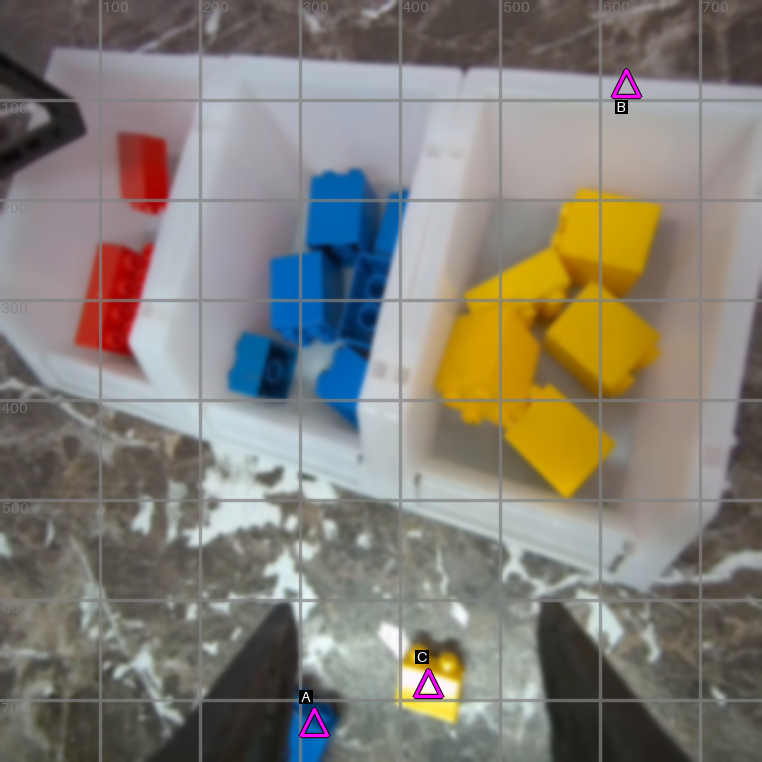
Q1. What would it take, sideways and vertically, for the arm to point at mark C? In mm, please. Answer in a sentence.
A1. Pointing the fingers straight at mark C calls for a shift of 9 mm right and 135 mm down.

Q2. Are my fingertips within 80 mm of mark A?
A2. no

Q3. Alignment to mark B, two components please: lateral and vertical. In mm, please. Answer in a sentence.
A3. Along its own axes, the gripper should go toward mark B by 83 mm right and 109 mm up.

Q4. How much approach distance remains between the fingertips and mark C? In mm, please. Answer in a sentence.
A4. Mark C lies ahead of the gripper tips, along the gripper axis, by 66 mm.

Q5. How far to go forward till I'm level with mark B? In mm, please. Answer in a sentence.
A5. Moving straight along its axis, the tool tip reaches the level of mark B after 130 mm.

